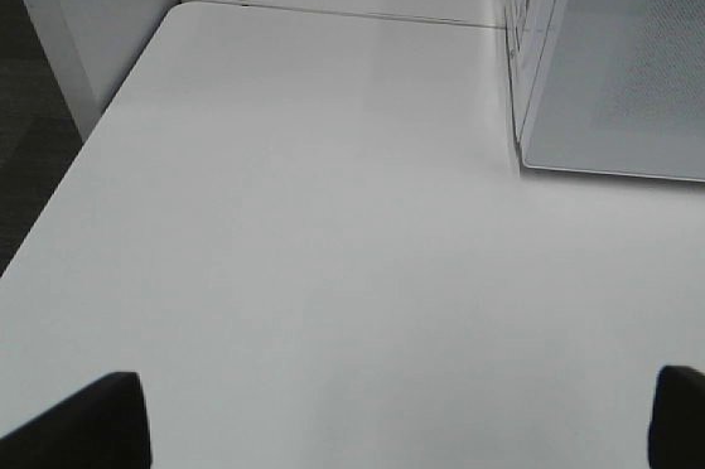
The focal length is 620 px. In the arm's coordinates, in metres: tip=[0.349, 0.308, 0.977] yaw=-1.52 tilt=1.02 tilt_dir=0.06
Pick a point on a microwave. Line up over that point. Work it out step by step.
Microwave: pixel (670, 78)
Going straight down, the gripper lands: below the image
Error right in the image ≈ 0.193 m
Error up in the image ≈ 0.319 m
Image right, in the arm's axes = (cos(yaw), sin(yaw)) = (cos(-1.52), sin(-1.52)) = (0.051, -0.999)
Image up, in the arm's axes = (-sin(yaw), cos(yaw)) = (0.999, 0.051)
Move = error right × image right + error up × image up = 0.193 × (0.051, -0.999) + 0.319 × (0.999, 0.051) = (0.329, -0.177) m
Target = tip + move = (0.349, 0.308) + (0.329, -0.177) = (0.678, 0.131) m
Distance to move = √(0.329² + (-0.177)²) = 0.374 m
Lined up before the move (within 0.02 m)? 0.374 ≥ 0.02, so no
